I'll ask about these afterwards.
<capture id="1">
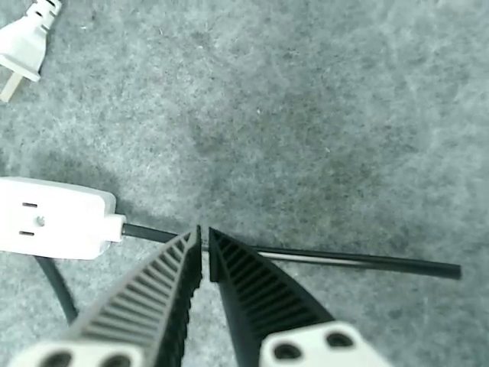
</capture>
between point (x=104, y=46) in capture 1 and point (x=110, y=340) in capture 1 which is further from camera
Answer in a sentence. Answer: Of the two, point (x=104, y=46) in capture 1 and point (x=110, y=340) in capture 1, the farther is point (x=104, y=46) in capture 1.
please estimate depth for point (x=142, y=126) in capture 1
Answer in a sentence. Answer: Relative to the camera, point (x=142, y=126) in capture 1 sits at a depth of 15.5 centimeters.
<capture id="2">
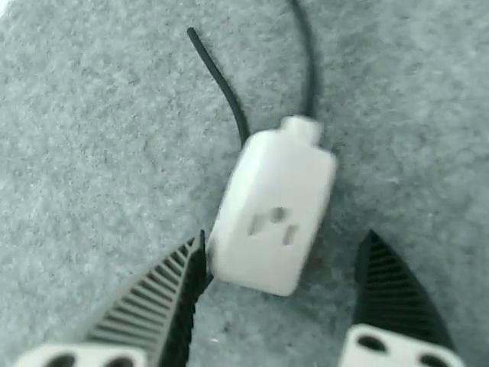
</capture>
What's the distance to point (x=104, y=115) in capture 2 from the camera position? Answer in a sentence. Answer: From where the picture was taken, point (x=104, y=115) in capture 2 is about 16.3 centimeters away.
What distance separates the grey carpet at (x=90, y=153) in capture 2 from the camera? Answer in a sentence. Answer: The grey carpet at (x=90, y=153) in capture 2 has a depth from the camera of 16.3 centimeters.
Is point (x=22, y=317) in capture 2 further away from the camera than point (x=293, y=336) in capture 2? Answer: Yep.
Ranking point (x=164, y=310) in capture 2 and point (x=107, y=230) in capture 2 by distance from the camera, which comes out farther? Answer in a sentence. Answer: Comparing point (x=164, y=310) in capture 2 with point (x=107, y=230) in capture 2, the object at greater depth is point (x=107, y=230) in capture 2.
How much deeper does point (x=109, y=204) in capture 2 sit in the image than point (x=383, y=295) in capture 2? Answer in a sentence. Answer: Taking point (x=383, y=295) in capture 2 as the reference, point (x=109, y=204) in capture 2 is farther away by 6.7 centimeters.
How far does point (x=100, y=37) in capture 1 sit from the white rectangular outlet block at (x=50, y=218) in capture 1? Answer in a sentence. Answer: The Euclidean distance from the white rectangular outlet block at (x=50, y=218) in capture 1 to point (x=100, y=37) in capture 1 measures 8.3 centimeters.
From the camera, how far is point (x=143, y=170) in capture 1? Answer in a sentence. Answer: The estimated depth of point (x=143, y=170) in capture 1 from the camera is 15.6 centimeters.
